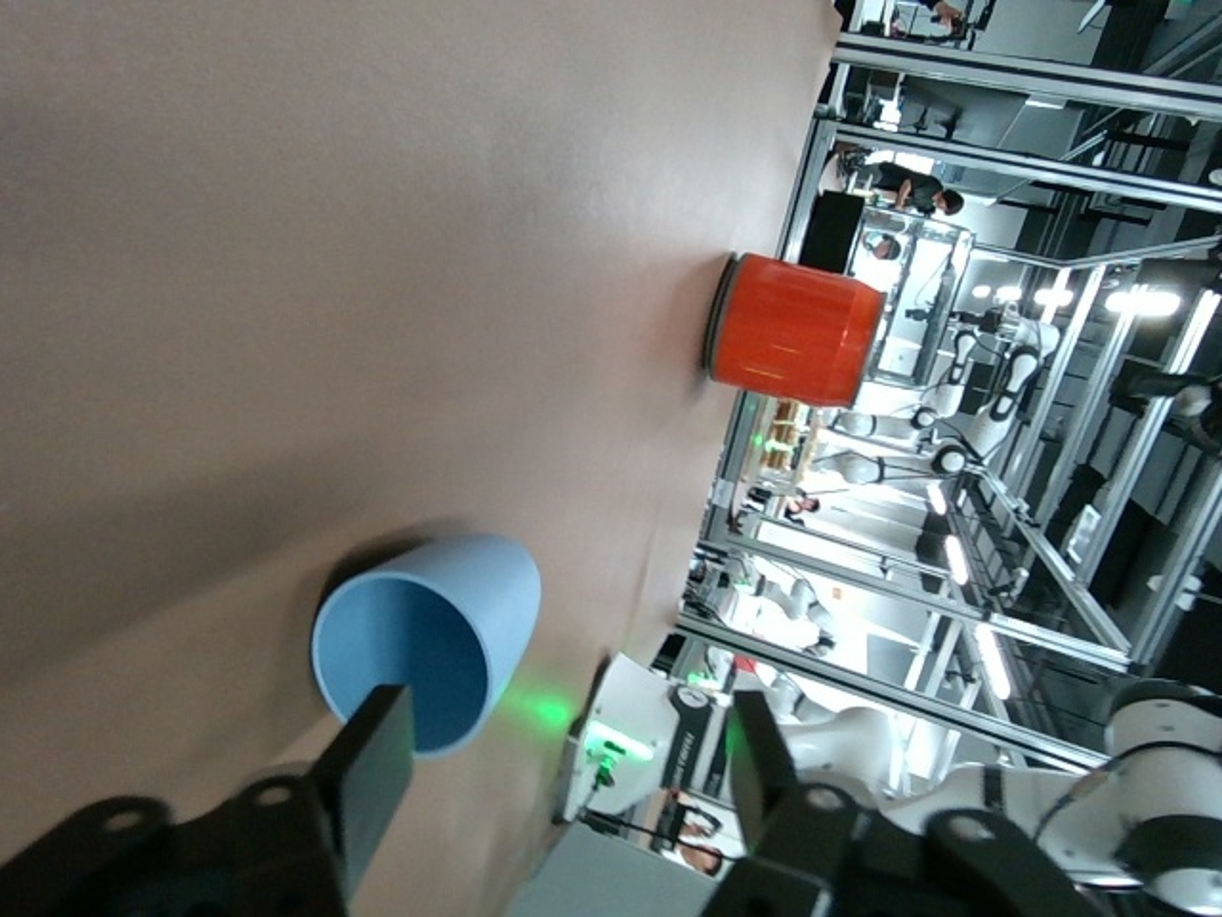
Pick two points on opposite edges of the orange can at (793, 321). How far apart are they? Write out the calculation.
Actual span ≈ 17.4 cm
Opposite edges: (776, 397), (806, 269)
Apparent span = √((806 - 776)² + (397 - 269)²) = 131 px
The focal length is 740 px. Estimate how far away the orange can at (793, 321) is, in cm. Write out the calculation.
Depth = focal length · actual span / apparent span = 740 · 17.4 / 131 = 98.3 cm
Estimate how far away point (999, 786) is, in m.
0.73
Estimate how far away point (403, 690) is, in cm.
15.2
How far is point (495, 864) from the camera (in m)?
0.68
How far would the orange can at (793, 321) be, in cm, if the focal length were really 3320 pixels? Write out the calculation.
Depth = focal length · actual span / apparent span = 3320 · 17.4 / 131 = 441.0 cm
